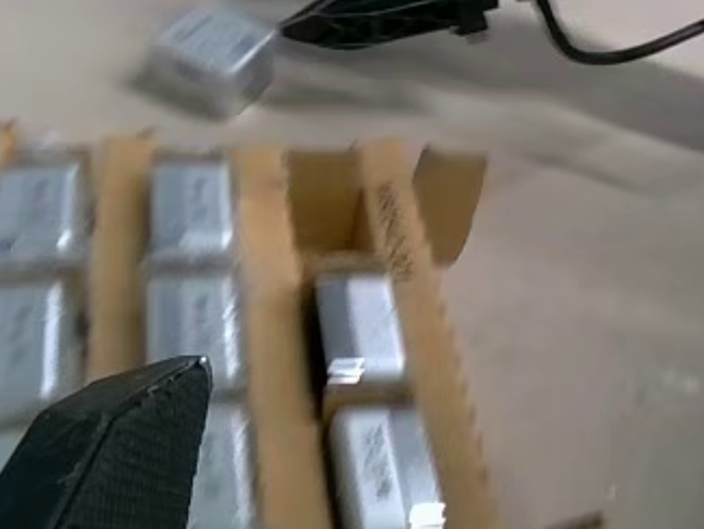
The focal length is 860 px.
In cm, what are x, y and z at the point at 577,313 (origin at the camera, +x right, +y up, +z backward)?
(8.5, -1.9, -31.6)

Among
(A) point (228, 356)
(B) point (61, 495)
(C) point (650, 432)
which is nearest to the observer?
(B) point (61, 495)

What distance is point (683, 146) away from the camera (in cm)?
39.3

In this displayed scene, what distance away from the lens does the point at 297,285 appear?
26.1 cm

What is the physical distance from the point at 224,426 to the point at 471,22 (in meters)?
0.239

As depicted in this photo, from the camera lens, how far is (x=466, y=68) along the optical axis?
0.409 metres

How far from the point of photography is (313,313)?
25.4cm

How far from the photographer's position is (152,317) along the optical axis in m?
0.237

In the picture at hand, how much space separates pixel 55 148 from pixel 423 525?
0.548 feet

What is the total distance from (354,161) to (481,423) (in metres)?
0.100

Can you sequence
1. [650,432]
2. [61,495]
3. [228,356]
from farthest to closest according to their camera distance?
[650,432], [228,356], [61,495]

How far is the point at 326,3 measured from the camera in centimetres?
38.0

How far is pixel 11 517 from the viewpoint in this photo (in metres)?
0.066

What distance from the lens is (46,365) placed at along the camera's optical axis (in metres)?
0.226

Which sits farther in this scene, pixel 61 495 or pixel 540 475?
pixel 540 475

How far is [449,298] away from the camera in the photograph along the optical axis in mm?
313

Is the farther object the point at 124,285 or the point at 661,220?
the point at 661,220

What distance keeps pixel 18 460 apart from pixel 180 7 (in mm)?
369

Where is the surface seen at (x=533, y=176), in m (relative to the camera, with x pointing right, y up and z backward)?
(0.078, 0.037, -0.365)

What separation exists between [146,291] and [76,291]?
0.070 feet

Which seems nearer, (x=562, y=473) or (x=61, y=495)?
(x=61, y=495)

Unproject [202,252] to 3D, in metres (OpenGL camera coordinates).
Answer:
(-0.043, 0.003, -0.254)

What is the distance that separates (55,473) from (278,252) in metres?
0.201
